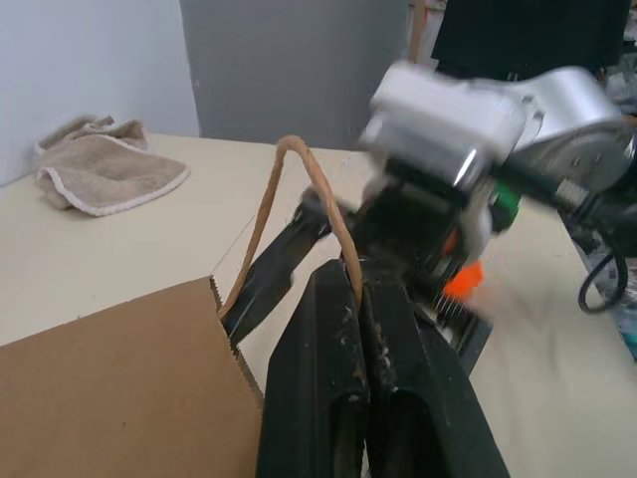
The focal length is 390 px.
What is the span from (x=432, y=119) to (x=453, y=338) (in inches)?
3.48

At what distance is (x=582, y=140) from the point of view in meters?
0.20

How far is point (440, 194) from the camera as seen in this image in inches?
4.75

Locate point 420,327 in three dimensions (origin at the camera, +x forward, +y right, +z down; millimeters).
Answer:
(67, 17, 15)

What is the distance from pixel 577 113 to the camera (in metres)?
0.20

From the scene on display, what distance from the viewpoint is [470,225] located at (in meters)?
0.15

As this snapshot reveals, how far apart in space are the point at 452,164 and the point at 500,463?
79 mm

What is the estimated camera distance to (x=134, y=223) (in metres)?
0.48

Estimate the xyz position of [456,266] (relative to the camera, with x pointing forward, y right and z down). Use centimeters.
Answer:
(16.2, 5.7, 1.0)

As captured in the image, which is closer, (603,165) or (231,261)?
(603,165)

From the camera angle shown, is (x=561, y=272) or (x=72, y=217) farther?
(x=72, y=217)

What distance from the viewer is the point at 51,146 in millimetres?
602

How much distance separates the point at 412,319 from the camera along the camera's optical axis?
0.07 meters

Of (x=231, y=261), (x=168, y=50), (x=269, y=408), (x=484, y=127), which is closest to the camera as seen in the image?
(x=269, y=408)

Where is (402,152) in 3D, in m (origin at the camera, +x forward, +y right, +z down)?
(0.115, 0.025, -0.026)

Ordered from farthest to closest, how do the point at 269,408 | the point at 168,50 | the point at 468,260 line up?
the point at 168,50 → the point at 468,260 → the point at 269,408

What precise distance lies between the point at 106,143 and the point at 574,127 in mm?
593

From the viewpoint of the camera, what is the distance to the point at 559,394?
0.913 feet

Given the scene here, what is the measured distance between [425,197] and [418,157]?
3.8 cm

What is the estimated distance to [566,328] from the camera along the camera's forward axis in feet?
1.08

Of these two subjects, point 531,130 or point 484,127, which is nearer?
point 484,127

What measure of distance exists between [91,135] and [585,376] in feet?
2.18

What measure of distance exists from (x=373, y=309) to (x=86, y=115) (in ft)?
2.48
